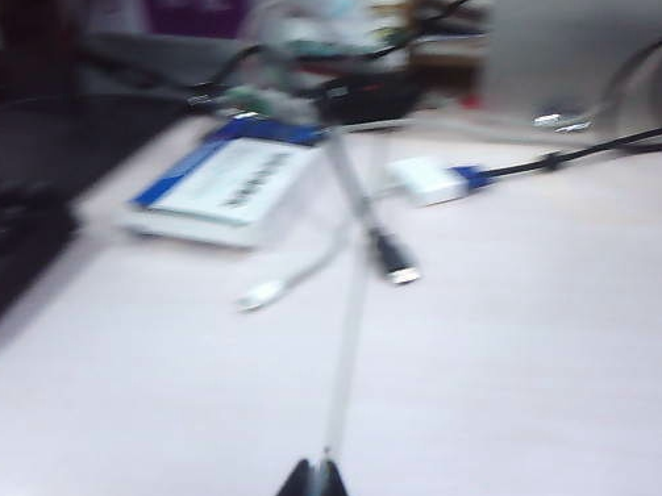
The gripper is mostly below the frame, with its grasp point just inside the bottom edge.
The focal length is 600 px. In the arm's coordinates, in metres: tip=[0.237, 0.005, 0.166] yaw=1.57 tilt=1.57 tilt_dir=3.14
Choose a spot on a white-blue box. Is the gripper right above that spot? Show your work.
White-blue box: at (225, 188)
Where the gripper would land: below the image
Offset right in the image ≈ -0.104 m
Offset up in the image ≈ 0.345 m
Image right, in the arm's axes = (cos(yaw), sin(yaw)) = (cos(1.57), sin(1.57)) = (0.001, 1.000)
Image up, in the arm's axes = (-sin(yaw), cos(yaw)) = (-1.000, 0.001)
Move = offset right × image right + offset up × image up = -0.104 × (0.001, 1.000) + 0.345 × (-1.000, 0.001) = (-0.345, -0.104) m
Target = tip + move = (0.237, 0.005) + (-0.345, -0.104) = (-0.108, -0.099) m
Length of the move = √((-0.345)² + (-0.104)²) = 0.360 m
Lined up (within 0.02 m)? 0.360 ≥ 0.02, so no
